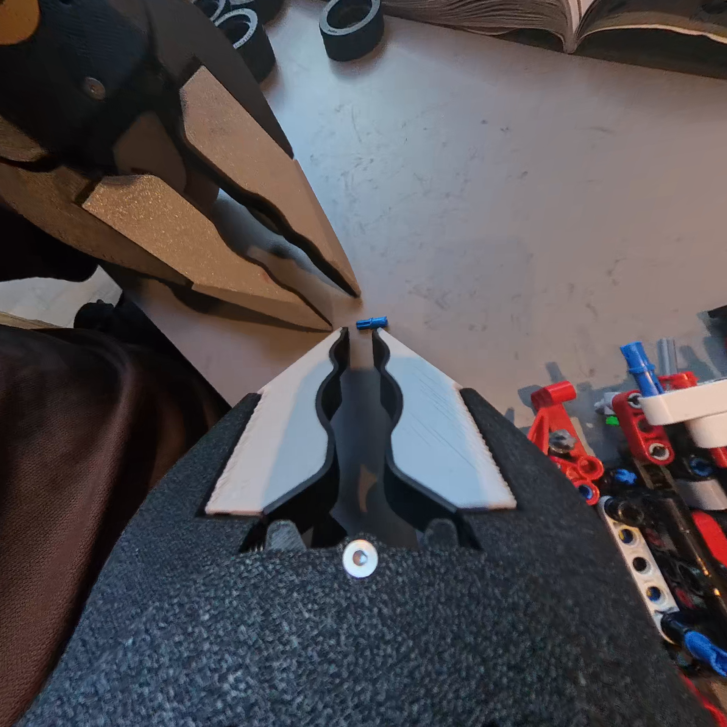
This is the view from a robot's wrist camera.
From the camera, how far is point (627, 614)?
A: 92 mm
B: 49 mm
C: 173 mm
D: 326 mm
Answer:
B
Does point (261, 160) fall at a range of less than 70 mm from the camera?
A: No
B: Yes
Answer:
A
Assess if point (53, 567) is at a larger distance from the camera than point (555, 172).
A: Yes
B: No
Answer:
B
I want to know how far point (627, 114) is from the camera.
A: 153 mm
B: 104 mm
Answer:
A
